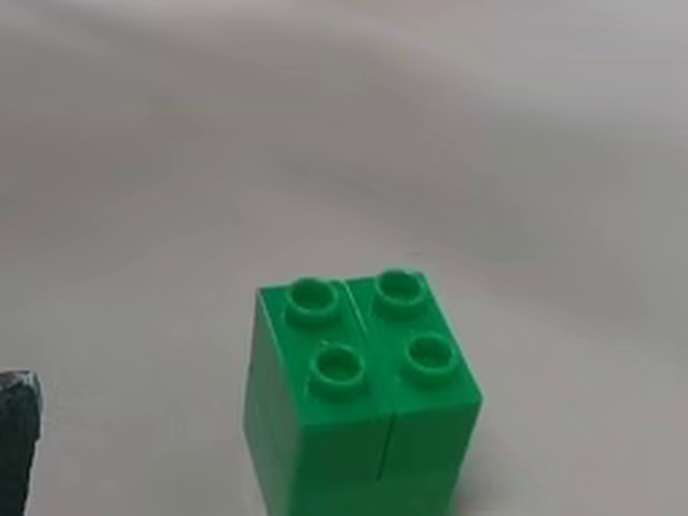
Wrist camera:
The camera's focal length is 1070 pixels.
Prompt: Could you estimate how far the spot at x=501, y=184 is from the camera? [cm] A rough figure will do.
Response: 26

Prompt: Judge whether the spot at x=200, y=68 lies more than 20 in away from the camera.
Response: no

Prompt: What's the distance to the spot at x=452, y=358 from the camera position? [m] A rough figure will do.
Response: 0.17

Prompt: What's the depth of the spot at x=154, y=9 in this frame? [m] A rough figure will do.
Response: 0.30

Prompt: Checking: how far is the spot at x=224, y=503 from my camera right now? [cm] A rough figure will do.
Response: 19

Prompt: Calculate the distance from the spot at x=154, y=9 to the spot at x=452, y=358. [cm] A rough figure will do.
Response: 18

